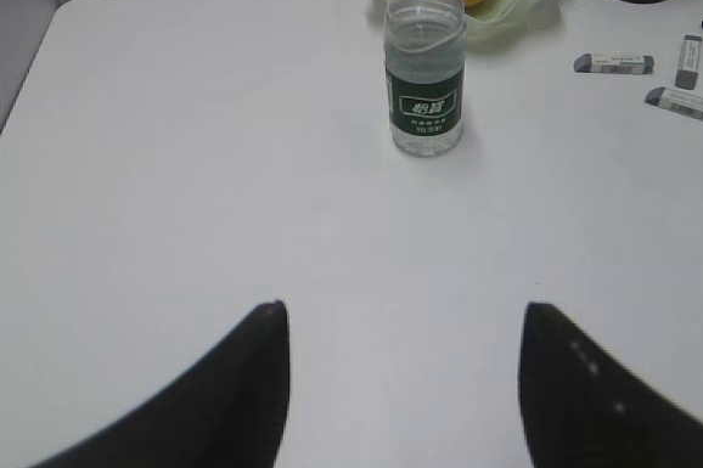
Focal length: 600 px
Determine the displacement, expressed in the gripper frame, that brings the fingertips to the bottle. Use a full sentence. I can touch the bottle with my fingertips by moving 0.02 m right, 0.04 m up and 0.31 m forward.
